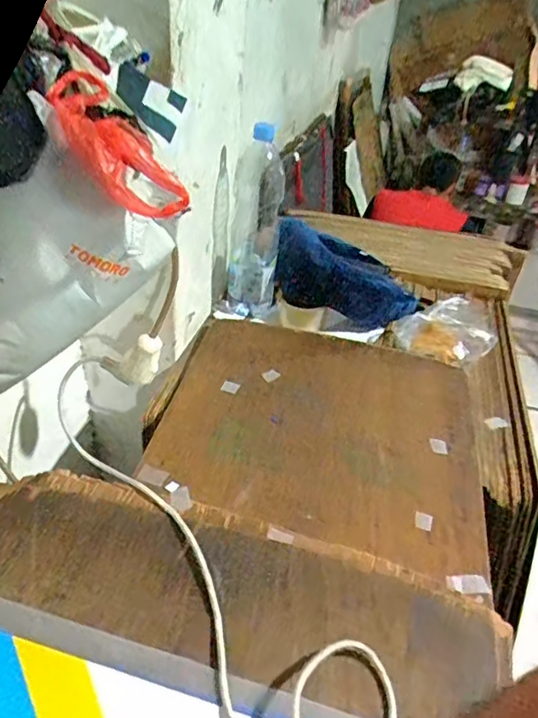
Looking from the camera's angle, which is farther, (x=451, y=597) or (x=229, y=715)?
(x=451, y=597)

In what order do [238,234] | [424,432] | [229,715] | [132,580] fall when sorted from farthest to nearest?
[238,234] > [424,432] > [132,580] > [229,715]

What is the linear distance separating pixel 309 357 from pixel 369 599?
420mm

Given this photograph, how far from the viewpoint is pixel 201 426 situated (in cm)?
79.5

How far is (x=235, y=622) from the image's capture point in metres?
0.58

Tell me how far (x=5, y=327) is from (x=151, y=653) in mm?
340

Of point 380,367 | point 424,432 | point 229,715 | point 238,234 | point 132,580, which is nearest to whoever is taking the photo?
point 229,715

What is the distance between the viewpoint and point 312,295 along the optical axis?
1.06 metres

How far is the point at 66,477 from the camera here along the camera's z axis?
2.362 feet

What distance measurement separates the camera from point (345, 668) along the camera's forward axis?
1.806ft

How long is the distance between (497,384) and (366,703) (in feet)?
1.89

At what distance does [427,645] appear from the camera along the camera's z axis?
0.57m

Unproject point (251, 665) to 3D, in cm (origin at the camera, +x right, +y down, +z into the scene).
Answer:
(-1.7, 29.7, 54.4)

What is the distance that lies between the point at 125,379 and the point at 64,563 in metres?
0.24

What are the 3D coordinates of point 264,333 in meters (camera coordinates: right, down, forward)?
(-0.008, -0.046, 1.002)

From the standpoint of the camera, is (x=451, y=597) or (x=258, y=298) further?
(x=258, y=298)

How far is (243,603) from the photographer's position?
595mm

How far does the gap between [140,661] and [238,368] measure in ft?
1.54

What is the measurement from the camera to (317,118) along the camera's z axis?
8.827 ft

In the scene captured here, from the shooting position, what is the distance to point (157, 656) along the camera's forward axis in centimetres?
54.4

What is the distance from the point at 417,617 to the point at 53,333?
0.47m

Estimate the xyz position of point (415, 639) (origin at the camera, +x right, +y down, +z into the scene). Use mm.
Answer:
(151, 287, 575)
